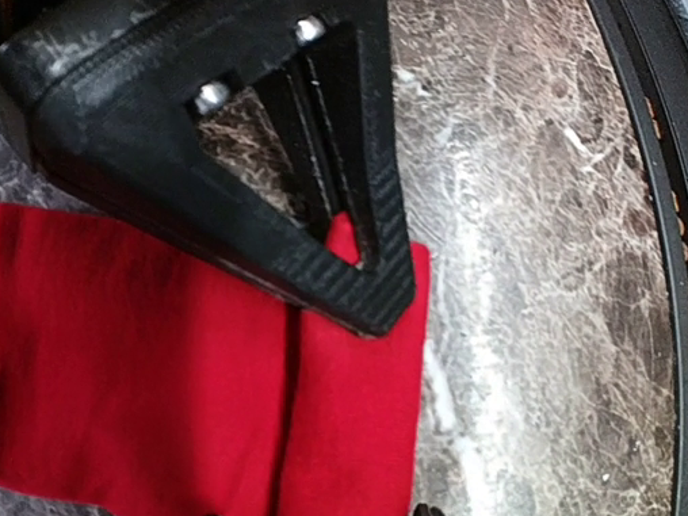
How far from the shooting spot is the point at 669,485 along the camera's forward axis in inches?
4.27

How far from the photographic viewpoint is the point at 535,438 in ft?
0.365

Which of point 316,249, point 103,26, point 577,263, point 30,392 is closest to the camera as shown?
point 103,26

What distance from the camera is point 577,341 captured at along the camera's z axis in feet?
0.386

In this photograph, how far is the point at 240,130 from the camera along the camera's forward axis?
0.417ft

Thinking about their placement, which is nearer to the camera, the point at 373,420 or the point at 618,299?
the point at 373,420

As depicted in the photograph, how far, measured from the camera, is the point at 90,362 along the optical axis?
10.6 cm

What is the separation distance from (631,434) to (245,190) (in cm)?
12.5

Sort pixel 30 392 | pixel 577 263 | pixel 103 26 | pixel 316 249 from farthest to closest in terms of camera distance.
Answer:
pixel 577 263 → pixel 30 392 → pixel 316 249 → pixel 103 26

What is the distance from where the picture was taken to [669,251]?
0.125 m

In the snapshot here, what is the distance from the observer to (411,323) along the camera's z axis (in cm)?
10.4

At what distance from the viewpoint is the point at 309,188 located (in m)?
0.103

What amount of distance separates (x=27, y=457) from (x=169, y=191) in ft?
0.315

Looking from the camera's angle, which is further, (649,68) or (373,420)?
(649,68)

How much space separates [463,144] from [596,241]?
4.9 cm

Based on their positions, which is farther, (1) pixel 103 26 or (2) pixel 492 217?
(2) pixel 492 217

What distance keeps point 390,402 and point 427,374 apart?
0.021m

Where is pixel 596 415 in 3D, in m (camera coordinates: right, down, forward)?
(0.072, 0.043, 0.113)

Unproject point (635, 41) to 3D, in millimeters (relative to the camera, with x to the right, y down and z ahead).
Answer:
(115, -86, 145)

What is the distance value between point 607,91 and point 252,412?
0.151 meters

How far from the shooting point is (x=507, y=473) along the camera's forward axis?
0.358ft

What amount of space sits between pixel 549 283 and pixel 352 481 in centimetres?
7.5

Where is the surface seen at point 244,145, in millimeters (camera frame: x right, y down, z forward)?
(-28, -32, 126)
